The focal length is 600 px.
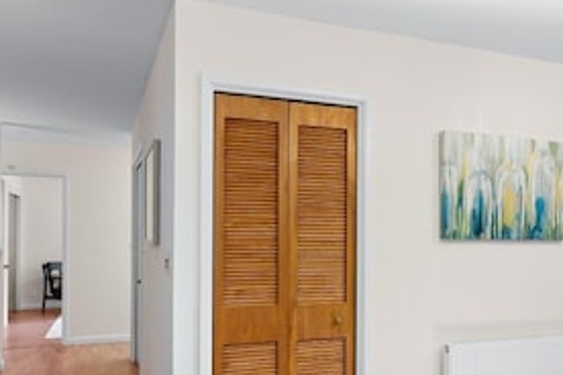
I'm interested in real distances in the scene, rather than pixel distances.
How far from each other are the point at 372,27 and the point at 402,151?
67 centimetres

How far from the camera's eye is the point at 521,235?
3.41m

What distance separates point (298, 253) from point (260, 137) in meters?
0.61

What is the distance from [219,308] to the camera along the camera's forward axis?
2848mm

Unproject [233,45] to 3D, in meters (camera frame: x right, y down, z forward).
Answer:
(-0.21, -0.67, 2.93)

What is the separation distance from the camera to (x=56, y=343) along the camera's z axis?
7.11 m

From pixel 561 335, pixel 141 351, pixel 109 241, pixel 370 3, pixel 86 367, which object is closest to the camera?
pixel 370 3

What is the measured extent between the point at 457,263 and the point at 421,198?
0.44m

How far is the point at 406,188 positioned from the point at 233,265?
104 centimetres

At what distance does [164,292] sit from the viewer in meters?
3.16

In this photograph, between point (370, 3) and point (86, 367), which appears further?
point (86, 367)

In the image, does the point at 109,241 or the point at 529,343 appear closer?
the point at 529,343

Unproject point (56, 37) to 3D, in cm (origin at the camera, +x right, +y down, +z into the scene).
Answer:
(-124, -83, 357)

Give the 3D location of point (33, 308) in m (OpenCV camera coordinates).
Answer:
(-3.97, 2.00, 10.12)

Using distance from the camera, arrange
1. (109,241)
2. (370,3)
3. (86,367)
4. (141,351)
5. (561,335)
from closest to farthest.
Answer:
(370,3) → (561,335) → (141,351) → (86,367) → (109,241)

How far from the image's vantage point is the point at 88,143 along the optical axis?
735cm

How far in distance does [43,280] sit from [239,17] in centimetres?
831

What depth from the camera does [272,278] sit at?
9.71 ft

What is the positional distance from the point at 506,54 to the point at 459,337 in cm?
170

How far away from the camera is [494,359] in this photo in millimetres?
3214

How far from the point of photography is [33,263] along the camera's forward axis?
10.2 meters

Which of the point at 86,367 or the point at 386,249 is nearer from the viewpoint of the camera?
the point at 386,249

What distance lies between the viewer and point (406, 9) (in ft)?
9.40
